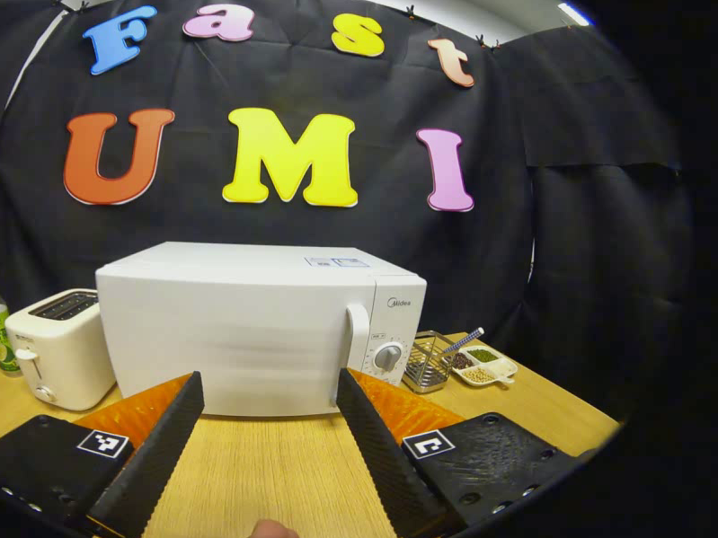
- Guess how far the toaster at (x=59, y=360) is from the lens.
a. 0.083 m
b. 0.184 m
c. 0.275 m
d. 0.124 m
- b. 0.184 m
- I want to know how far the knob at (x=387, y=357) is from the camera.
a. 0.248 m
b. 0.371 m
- b. 0.371 m
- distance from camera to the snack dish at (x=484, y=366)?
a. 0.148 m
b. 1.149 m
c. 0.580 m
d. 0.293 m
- c. 0.580 m
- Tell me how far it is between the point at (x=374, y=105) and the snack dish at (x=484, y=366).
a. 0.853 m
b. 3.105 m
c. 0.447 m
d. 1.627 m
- a. 0.853 m
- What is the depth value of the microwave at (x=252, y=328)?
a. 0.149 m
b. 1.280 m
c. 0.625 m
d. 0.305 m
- d. 0.305 m
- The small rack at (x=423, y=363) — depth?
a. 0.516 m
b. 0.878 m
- a. 0.516 m
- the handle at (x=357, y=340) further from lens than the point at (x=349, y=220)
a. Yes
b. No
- b. No
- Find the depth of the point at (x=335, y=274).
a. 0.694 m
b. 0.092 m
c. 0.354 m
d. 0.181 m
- c. 0.354 m
